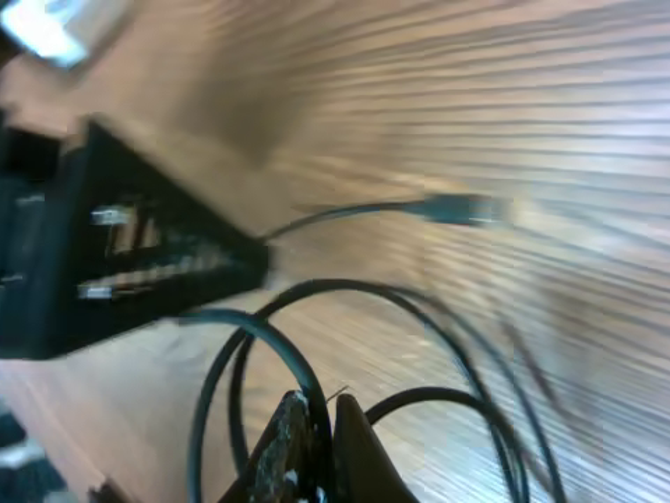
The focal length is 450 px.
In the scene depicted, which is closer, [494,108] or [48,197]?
[48,197]

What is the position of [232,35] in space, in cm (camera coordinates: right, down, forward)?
(-7.1, -15.0, 31.1)

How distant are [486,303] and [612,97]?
0.336ft

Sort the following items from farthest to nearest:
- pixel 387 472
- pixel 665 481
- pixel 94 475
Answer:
pixel 94 475 → pixel 665 481 → pixel 387 472

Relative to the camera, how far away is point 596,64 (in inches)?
7.23

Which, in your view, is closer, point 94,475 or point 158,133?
point 158,133

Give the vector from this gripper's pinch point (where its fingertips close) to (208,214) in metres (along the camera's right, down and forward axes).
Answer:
(-0.041, -0.047, 0.054)

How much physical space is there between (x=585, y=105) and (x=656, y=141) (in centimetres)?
3.0

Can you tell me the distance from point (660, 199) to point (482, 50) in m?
0.100

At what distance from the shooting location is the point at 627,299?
18.3 cm

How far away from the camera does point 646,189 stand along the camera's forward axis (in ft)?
0.580

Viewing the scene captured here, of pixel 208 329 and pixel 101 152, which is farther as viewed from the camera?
pixel 208 329

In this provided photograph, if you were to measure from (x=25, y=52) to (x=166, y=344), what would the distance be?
27.5 cm

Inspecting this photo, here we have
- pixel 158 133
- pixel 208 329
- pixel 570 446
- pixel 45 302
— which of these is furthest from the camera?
pixel 158 133

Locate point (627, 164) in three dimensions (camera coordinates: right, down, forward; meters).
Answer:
(0.117, -0.035, 0.180)

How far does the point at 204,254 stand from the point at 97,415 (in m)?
0.421

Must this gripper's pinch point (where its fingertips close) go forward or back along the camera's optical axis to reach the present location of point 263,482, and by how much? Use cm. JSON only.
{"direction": "back", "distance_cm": 3.6}

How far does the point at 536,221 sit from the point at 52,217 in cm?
18.4

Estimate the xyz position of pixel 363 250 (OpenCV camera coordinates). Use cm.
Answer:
(1.6, 0.0, 25.8)

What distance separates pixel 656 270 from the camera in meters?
0.177

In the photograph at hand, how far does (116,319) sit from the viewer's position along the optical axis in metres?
0.132

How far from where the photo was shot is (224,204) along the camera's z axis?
0.328m

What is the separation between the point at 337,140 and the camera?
0.264 meters

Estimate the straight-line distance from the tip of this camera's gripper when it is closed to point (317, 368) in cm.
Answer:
19.4

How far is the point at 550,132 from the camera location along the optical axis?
0.642ft

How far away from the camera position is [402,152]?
239mm

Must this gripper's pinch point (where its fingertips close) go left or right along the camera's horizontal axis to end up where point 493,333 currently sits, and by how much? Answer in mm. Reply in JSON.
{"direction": "right", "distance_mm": 77}
